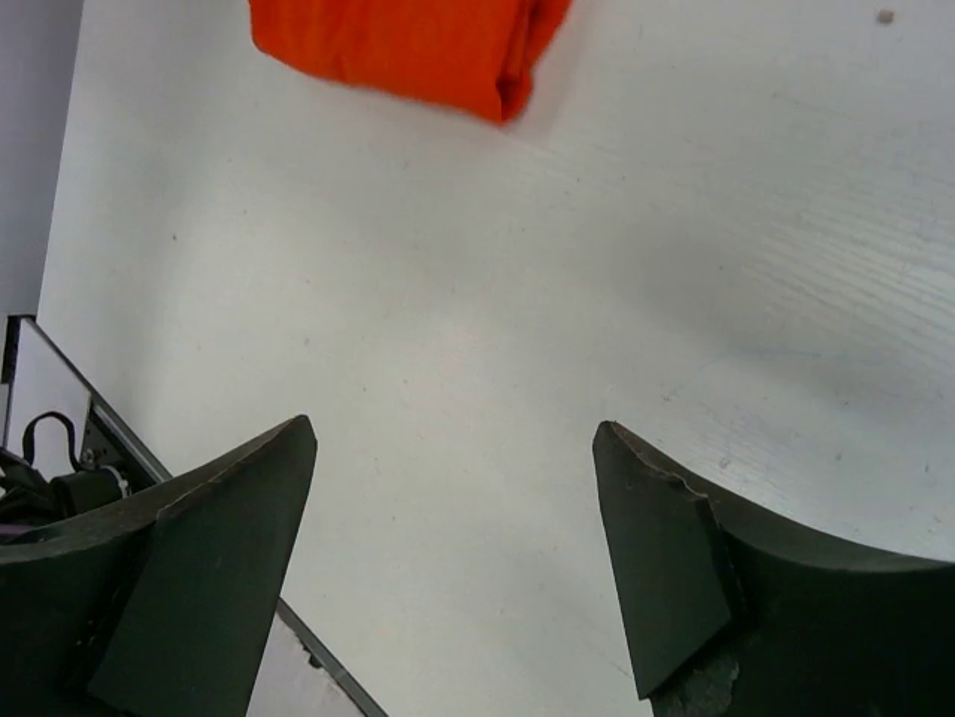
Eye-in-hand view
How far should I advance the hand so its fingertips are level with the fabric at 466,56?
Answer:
9.8in
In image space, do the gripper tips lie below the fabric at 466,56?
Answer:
Yep
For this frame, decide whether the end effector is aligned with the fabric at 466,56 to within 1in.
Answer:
Yep
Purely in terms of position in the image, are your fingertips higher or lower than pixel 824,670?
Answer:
Higher
